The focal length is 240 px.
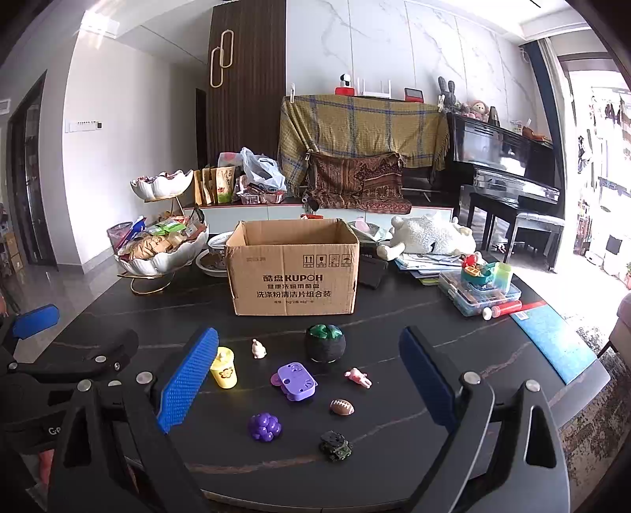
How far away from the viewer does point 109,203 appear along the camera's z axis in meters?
1.799

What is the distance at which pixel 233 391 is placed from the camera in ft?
0.982

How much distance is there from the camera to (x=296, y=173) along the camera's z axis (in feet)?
5.452

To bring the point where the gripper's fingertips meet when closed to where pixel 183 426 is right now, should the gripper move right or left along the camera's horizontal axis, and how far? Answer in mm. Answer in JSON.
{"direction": "left", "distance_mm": 167}

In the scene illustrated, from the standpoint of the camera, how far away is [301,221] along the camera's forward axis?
1.735ft

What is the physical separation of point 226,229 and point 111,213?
147.8cm

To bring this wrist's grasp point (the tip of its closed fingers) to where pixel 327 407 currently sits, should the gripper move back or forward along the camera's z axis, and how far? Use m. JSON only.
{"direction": "forward", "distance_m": 0.148}

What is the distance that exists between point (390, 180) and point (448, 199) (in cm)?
47.1

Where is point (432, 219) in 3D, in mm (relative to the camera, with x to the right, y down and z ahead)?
(354, -108, 623)

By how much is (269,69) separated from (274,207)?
3.851 ft

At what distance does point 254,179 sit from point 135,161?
1.819 meters

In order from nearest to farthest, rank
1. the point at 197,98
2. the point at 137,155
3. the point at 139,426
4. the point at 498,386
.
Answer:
the point at 139,426
the point at 498,386
the point at 137,155
the point at 197,98

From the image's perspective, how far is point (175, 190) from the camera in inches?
22.71

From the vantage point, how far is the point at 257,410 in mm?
272

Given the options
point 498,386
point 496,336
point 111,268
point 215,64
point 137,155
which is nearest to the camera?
point 498,386

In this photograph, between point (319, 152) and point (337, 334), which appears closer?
point (337, 334)

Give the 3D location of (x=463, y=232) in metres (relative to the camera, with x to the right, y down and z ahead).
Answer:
(0.453, -0.072, 0.602)

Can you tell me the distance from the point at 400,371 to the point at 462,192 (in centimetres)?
157.0

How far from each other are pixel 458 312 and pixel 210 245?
63.7 centimetres

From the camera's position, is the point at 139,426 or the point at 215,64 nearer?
the point at 139,426

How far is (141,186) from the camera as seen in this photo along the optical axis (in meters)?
0.510

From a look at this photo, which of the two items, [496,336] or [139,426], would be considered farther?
[496,336]

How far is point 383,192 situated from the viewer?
5.554 feet

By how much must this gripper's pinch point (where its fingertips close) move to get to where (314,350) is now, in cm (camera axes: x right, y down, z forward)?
(0.6, 9.6, 20.0)

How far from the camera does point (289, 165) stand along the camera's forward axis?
5.369ft

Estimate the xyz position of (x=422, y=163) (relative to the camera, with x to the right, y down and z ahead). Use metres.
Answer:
(0.854, -0.697, 1.575)

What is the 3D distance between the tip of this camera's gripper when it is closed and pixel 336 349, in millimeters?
224
